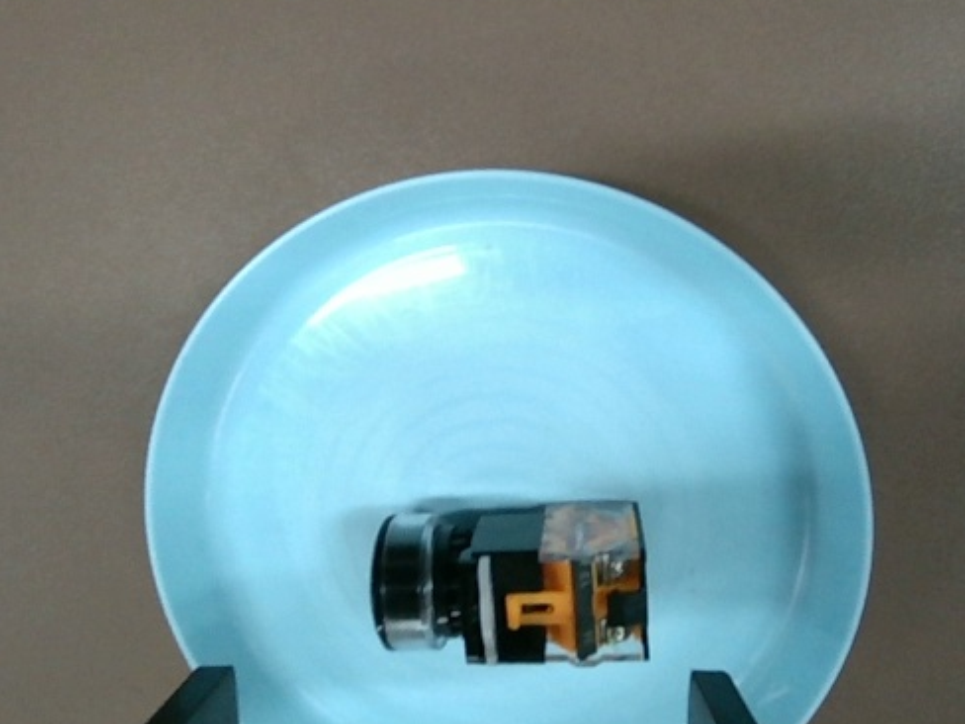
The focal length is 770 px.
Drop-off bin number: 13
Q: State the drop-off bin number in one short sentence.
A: The drop-off bin number is 13.
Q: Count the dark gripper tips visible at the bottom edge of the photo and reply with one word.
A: Two
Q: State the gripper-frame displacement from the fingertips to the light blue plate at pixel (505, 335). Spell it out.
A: right: nine millimetres / up: eighty-one millimetres / forward: forty millimetres
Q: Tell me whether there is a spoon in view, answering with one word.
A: No
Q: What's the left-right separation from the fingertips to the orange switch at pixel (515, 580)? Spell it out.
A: right: eleven millimetres
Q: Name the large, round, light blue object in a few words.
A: A light blue plate
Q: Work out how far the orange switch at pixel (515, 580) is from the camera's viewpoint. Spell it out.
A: one hundred seventy-eight millimetres
